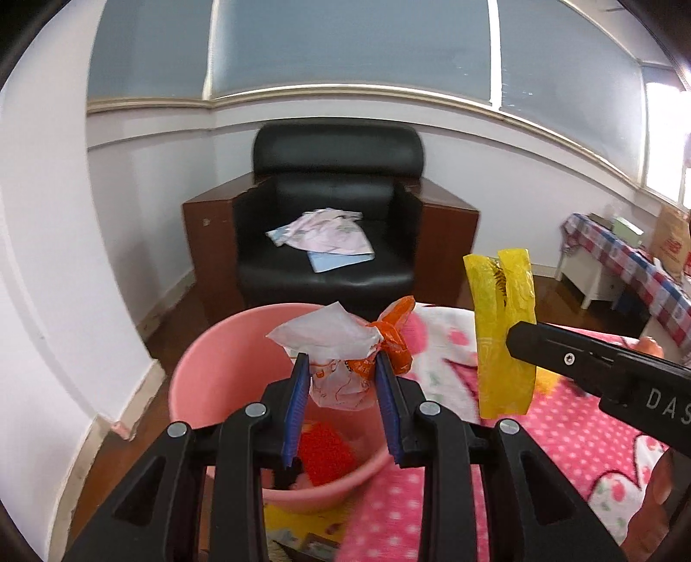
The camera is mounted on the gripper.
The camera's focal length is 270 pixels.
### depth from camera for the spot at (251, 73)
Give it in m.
Roughly 1.008 m.

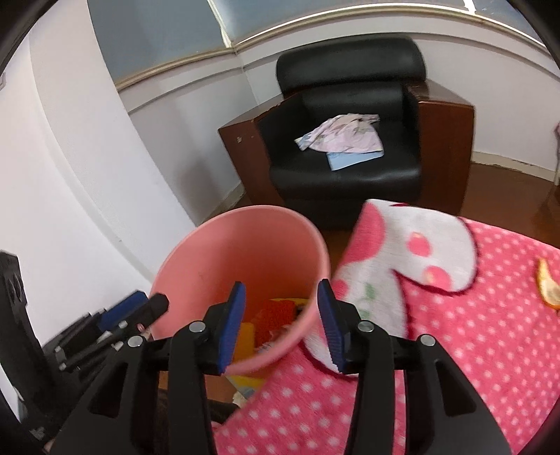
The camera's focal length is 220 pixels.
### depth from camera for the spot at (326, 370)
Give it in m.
Roughly 0.150 m.

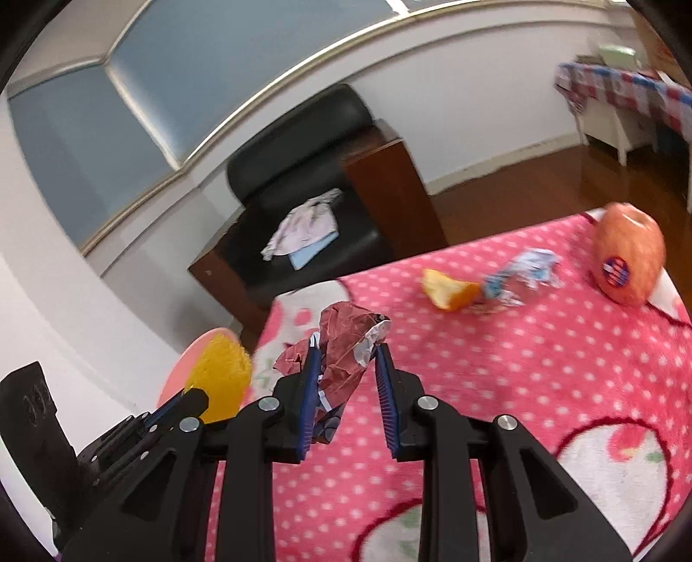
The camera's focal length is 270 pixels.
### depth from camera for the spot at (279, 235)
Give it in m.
Roughly 0.993 m.

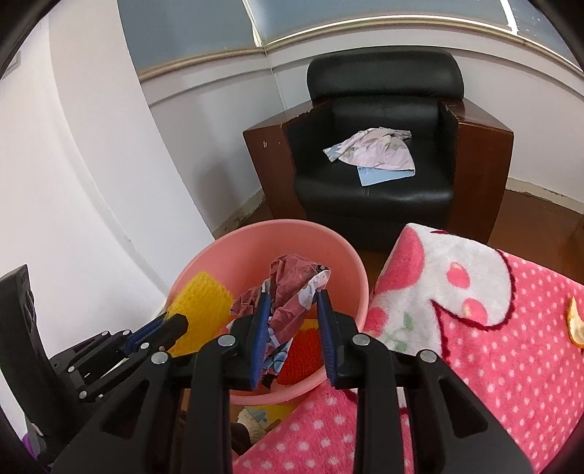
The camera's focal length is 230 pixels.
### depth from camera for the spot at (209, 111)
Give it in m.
Roughly 0.970 m.

